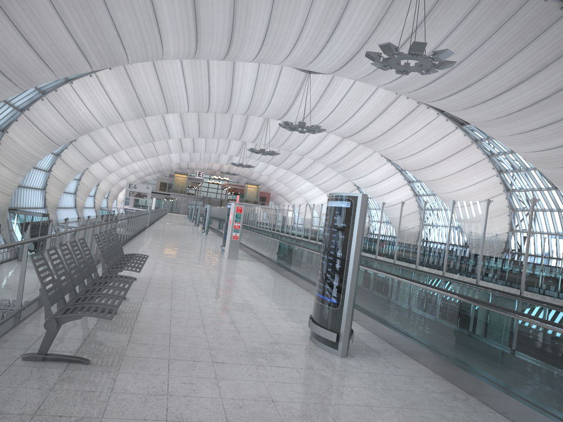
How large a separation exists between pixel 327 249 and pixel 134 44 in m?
24.9

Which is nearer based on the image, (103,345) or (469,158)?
(103,345)

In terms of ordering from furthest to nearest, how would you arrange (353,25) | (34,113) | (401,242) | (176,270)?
1. (34,113)
2. (353,25)
3. (176,270)
4. (401,242)

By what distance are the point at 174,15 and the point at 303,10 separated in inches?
264

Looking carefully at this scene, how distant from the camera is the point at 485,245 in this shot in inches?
294

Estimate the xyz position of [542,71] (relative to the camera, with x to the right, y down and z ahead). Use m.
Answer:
(15.01, -8.02, 28.05)

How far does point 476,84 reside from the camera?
30210 mm

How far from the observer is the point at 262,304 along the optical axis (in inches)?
326

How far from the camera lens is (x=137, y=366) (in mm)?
4298

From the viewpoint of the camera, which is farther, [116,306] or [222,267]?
[222,267]

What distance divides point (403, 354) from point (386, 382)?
1.37 m

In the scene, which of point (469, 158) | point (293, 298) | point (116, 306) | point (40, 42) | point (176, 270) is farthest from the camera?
point (469, 158)

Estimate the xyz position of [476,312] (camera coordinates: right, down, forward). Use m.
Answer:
(2.01, 1.05, 5.03)

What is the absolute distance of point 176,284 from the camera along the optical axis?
30.2ft

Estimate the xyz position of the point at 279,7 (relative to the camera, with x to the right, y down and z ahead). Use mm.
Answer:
(-129, -10589, 25346)

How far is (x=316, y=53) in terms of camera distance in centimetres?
2977

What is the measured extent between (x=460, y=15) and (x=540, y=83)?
730cm

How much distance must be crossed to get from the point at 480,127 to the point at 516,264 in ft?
110

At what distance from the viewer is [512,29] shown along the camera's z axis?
25.9 meters

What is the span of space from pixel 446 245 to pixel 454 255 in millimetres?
334

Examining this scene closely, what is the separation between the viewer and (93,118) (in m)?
43.1

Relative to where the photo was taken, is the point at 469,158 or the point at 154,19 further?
the point at 469,158

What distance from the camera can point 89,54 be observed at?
2673 cm
